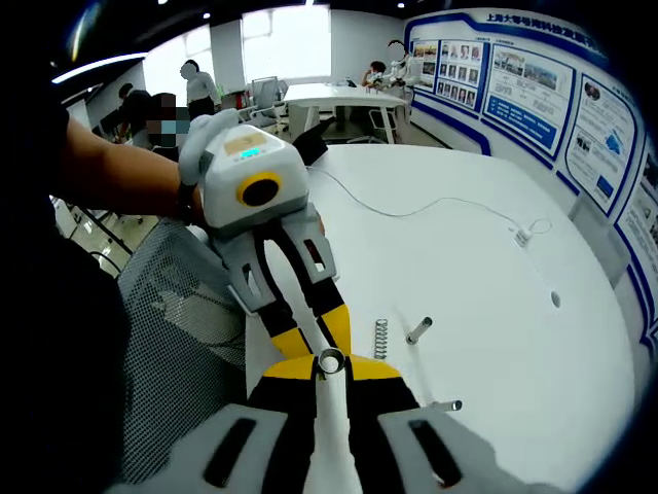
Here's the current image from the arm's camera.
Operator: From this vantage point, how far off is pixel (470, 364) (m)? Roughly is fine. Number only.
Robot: 0.22
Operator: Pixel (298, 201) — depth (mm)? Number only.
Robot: 154
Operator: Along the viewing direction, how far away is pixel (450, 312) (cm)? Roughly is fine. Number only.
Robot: 28
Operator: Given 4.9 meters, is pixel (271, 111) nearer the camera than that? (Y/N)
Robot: Y
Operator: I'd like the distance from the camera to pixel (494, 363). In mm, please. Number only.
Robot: 218
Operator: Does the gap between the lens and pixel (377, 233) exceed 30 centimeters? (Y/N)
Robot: Y
